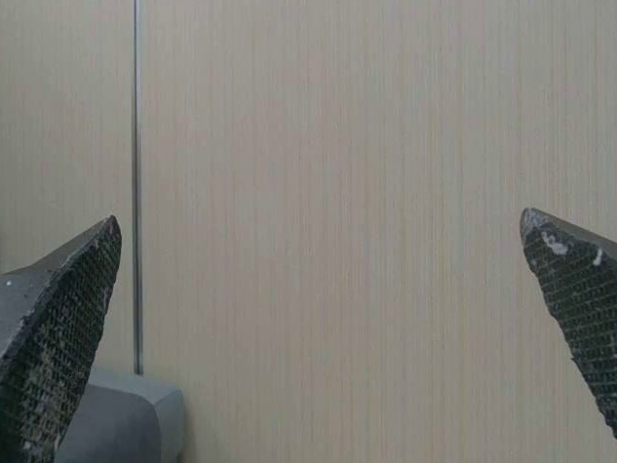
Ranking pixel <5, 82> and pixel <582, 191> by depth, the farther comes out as pixel <5, 82>.
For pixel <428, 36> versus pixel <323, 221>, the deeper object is pixel <323, 221>.
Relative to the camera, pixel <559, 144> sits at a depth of 750 mm.
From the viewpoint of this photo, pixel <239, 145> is 954 mm away.
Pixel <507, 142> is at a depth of 781 mm.
